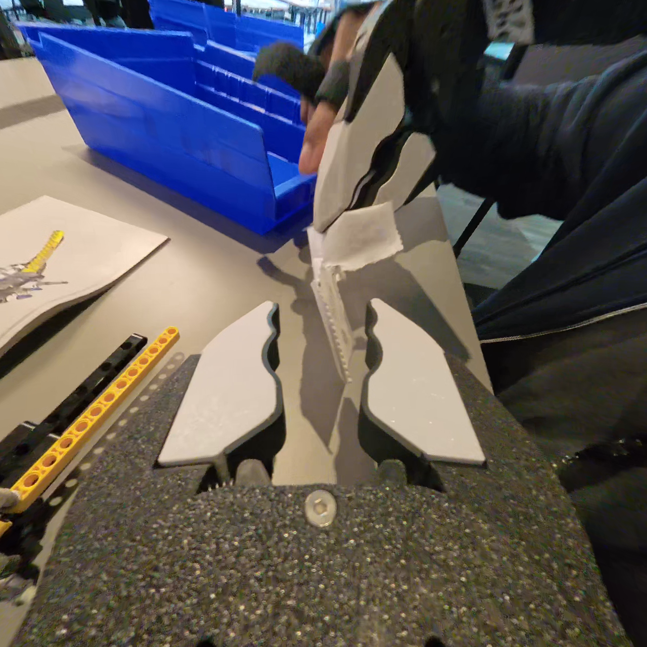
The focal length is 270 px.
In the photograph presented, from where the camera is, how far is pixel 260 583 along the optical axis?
41mm

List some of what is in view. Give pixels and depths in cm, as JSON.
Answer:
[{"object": "open instruction booklet", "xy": [70, 252], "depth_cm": 22.3}, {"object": "black beam", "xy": [87, 381], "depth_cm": 15.2}, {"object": "long yellow beam", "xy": [98, 409], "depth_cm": 13.9}, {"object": "blue plastic bin", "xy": [168, 133], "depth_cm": 25.6}, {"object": "grey table", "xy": [210, 287], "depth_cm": 23.4}]

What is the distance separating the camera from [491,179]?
0.311 m

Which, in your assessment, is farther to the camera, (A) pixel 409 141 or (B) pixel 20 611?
(A) pixel 409 141

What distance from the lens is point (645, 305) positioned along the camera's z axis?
175 millimetres

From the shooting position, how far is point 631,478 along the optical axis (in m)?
0.146

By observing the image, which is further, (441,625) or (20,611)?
(20,611)

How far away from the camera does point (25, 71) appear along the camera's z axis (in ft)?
1.465

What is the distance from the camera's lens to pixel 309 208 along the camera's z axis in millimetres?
350

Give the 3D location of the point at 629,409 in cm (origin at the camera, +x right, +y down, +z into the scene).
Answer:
(18.1, 5.1, 16.0)

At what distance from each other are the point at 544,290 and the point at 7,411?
0.396 meters

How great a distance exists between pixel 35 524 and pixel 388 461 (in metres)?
0.171

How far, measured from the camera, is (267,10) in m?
4.200

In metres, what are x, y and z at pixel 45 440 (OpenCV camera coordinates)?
(-0.135, 0.057, 0.132)

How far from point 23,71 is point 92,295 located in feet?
1.851

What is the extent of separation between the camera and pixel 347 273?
28.2cm

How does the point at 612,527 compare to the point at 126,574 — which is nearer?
the point at 126,574

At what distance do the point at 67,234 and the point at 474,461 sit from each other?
32.9 cm
